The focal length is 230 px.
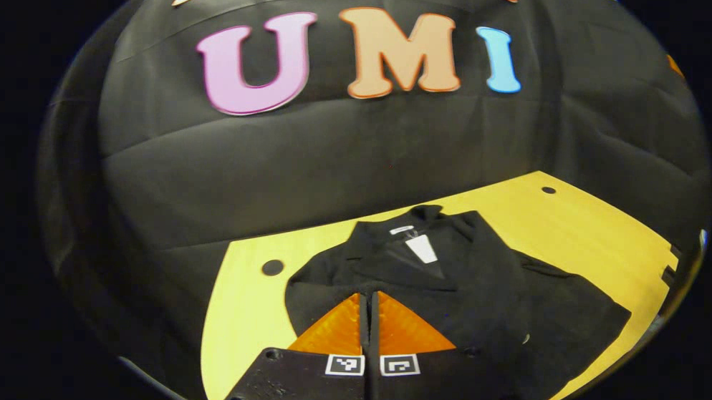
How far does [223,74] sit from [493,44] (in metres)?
0.797

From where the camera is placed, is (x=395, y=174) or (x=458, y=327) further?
(x=395, y=174)

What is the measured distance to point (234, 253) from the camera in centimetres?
47.4

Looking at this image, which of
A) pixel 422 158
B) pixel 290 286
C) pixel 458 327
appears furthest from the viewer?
pixel 422 158

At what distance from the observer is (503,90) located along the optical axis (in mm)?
551

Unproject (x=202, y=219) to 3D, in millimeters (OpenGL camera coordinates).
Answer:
(-435, -68, -534)

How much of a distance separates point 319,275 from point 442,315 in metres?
0.226

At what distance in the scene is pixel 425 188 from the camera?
0.661 meters

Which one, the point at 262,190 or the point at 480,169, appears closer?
the point at 262,190

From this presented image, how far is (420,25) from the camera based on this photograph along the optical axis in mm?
407

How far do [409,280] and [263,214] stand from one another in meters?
0.419

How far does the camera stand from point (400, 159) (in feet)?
1.968

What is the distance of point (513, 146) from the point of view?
2.188ft

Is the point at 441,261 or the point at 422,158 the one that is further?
the point at 422,158

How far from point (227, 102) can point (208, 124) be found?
0.075 meters

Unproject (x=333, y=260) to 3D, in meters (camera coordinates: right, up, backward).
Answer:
(-0.044, -0.133, -0.422)

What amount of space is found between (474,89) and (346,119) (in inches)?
15.99

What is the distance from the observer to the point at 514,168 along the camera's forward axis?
714 mm

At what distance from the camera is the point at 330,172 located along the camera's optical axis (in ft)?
1.876

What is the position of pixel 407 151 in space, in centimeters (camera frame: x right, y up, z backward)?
(13.9, 15.0, -59.2)

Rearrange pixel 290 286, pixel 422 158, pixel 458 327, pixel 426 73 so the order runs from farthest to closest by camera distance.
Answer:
pixel 422 158 > pixel 426 73 > pixel 290 286 > pixel 458 327

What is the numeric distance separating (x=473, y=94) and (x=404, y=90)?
0.234 m

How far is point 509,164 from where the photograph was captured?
70.1 centimetres
